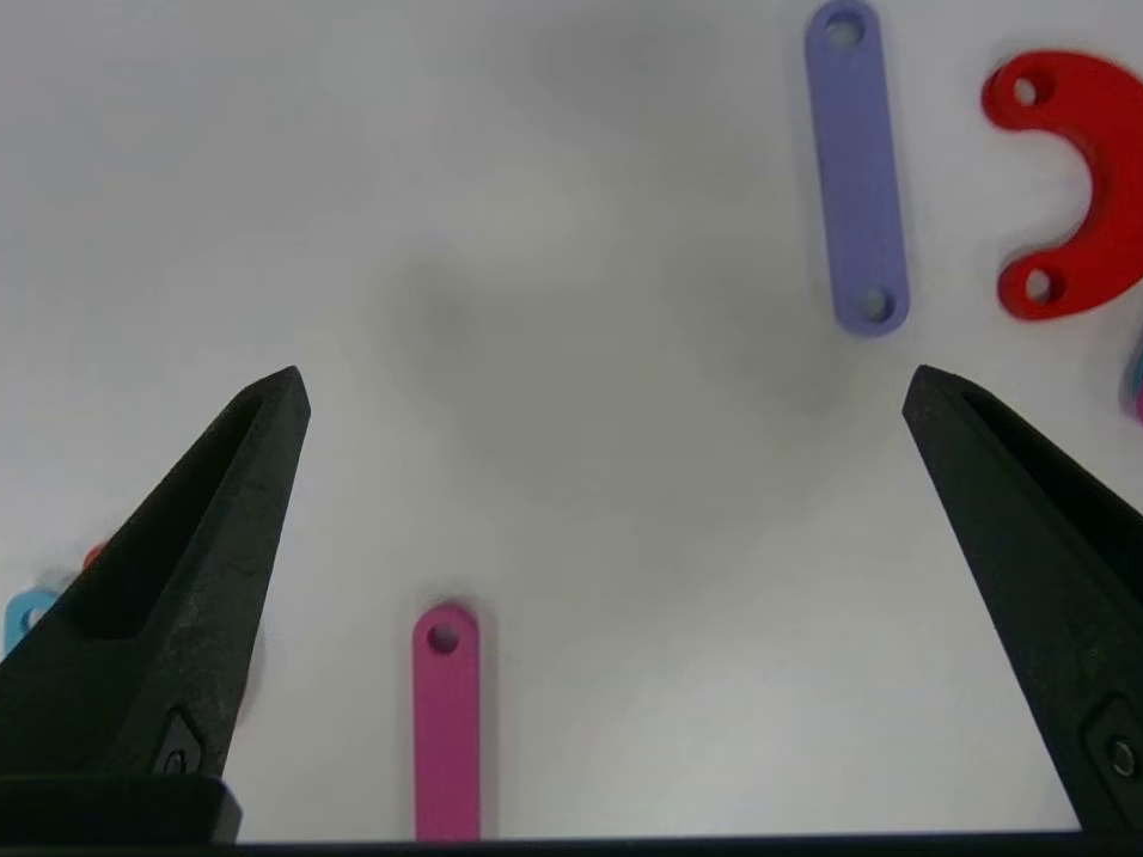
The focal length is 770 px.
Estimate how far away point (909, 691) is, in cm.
21.2
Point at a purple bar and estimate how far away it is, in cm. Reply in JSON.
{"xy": [855, 166], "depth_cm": 20.2}
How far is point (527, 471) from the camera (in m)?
0.220
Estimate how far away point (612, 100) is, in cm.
21.5
